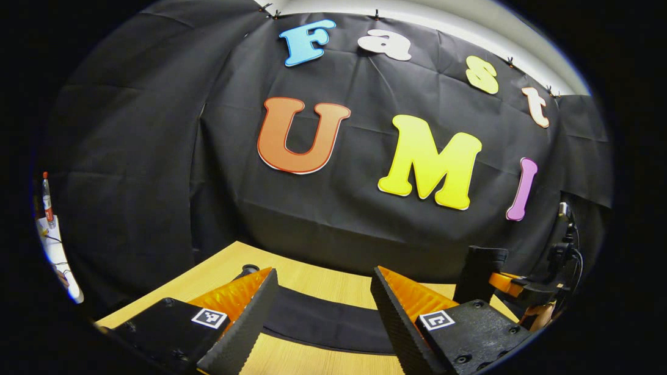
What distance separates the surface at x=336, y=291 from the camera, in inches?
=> 19.9in
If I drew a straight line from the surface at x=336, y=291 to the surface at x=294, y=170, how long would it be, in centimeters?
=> 46.1cm
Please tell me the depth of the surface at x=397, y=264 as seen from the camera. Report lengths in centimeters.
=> 60.8cm
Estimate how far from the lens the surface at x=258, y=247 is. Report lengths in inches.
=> 27.4in
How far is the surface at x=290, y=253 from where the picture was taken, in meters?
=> 0.673m
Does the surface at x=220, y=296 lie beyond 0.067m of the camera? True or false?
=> True
